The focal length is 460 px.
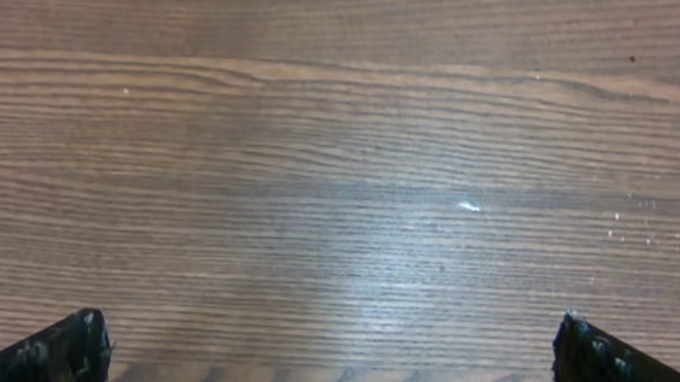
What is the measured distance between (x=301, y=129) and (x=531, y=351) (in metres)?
0.160

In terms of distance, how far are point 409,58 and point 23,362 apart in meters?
0.235

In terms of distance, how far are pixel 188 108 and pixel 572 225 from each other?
21.4cm

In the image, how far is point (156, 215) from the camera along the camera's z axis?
23.3 centimetres

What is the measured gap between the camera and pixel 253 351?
219mm

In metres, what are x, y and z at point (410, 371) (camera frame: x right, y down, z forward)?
(0.033, 0.085, 0.219)

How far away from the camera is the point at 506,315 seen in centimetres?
22.8

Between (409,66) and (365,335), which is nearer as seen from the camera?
(365,335)

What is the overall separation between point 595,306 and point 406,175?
114 millimetres

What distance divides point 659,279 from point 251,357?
20.8cm

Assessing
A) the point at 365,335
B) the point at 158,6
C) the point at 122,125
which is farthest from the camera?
the point at 158,6

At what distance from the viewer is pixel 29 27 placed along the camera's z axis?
0.259 meters

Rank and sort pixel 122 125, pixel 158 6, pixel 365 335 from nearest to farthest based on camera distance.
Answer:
pixel 365 335 < pixel 122 125 < pixel 158 6

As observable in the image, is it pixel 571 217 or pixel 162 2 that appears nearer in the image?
pixel 571 217

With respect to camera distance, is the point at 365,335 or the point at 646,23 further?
the point at 646,23

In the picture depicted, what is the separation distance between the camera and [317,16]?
0.268 meters

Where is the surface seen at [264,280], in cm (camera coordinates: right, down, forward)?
(-3.7, 4.4, 22.7)

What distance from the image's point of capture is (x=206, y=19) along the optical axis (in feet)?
0.868

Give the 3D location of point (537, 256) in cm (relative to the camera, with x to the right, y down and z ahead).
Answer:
(10.1, 3.3, 23.6)

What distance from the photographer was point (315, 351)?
0.220 m

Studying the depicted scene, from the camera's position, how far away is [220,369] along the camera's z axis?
0.709ft

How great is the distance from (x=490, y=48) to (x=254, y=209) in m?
0.164

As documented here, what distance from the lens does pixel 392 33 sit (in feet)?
0.877
